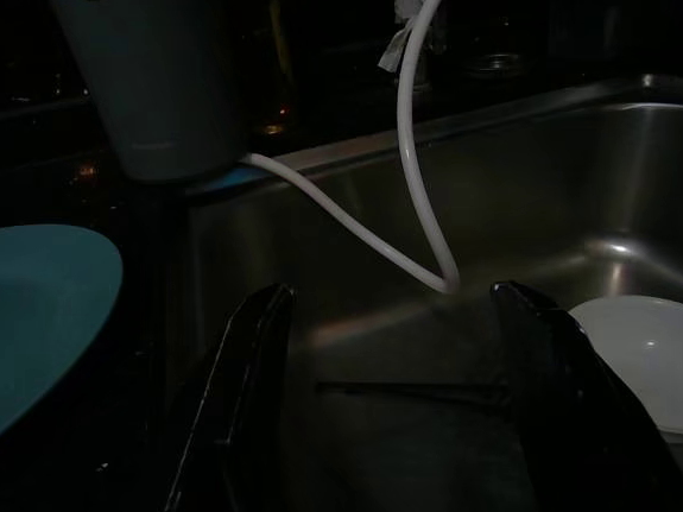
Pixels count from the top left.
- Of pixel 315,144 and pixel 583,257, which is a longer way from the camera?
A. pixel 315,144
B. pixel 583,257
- B
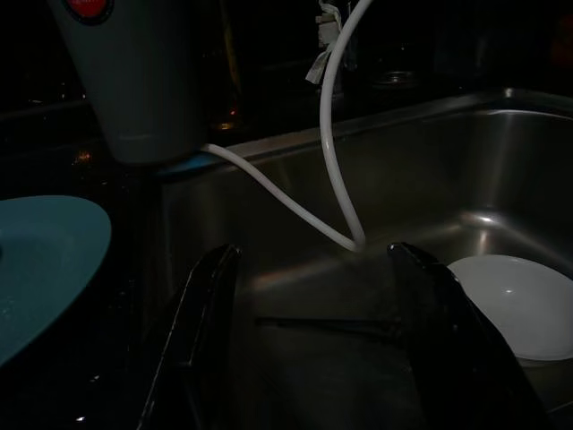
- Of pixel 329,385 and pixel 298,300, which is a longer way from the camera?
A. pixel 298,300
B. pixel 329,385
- A
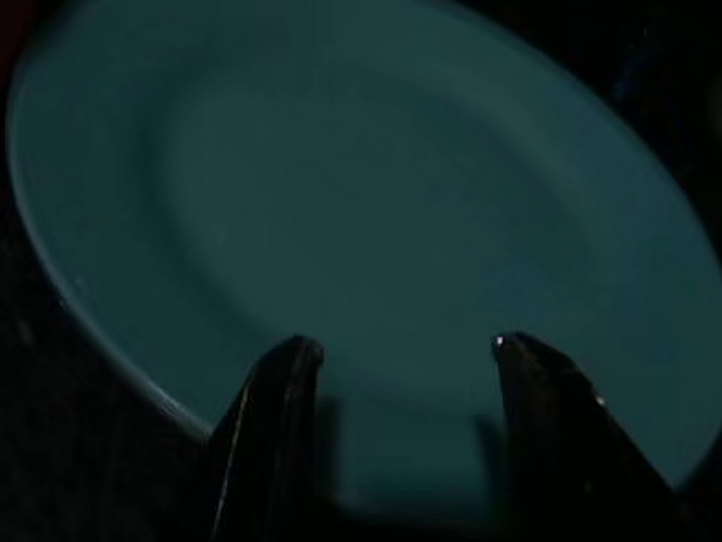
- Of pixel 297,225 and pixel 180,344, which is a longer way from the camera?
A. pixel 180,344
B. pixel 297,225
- B
